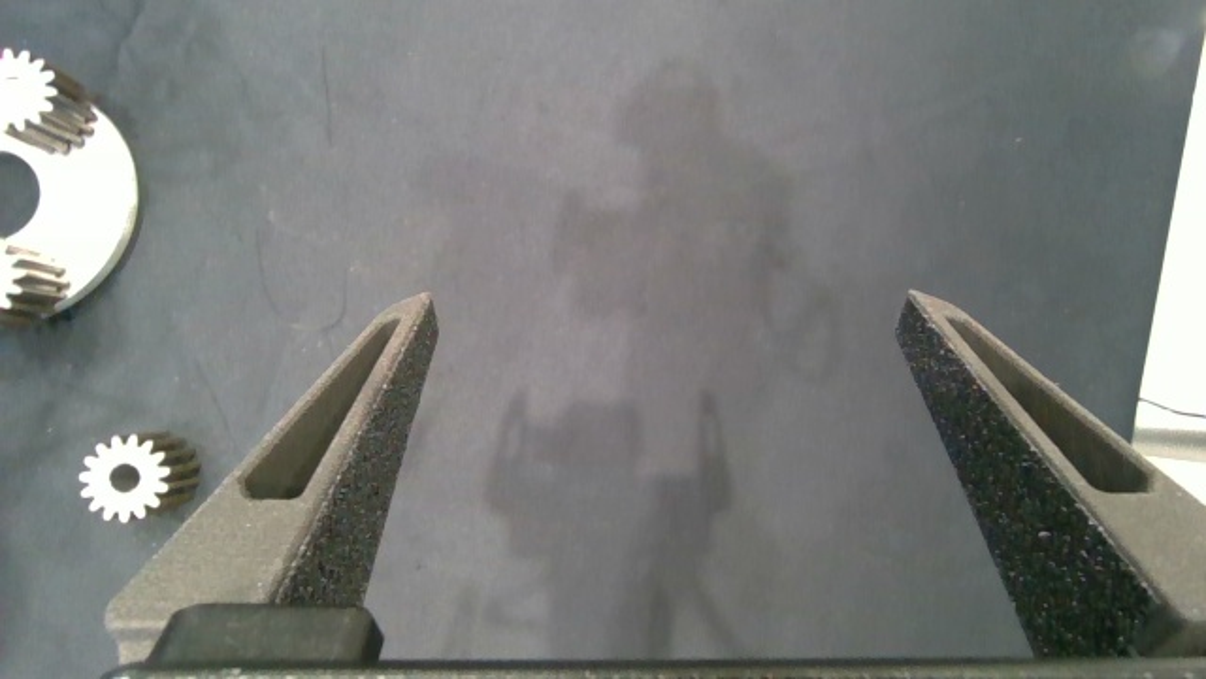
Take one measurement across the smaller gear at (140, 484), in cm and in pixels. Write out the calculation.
True size ≈ 4.1 cm
Edges: (136, 434), (143, 517)
Apparent size = √((143 − 136)² + (517 − 434)²) = 83 px
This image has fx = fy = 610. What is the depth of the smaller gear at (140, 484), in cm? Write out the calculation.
Depth = focal length × true size ÷ apparent size = 610 × 4.1 ÷ 83 = 30.1 cm
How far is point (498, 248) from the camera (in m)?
0.340
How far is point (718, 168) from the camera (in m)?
0.350
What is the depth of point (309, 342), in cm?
33.1
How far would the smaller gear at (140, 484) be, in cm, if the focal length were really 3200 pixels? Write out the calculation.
Depth = focal length × true size ÷ apparent size = 3200 × 4.1 ÷ 83 = 158.1 cm
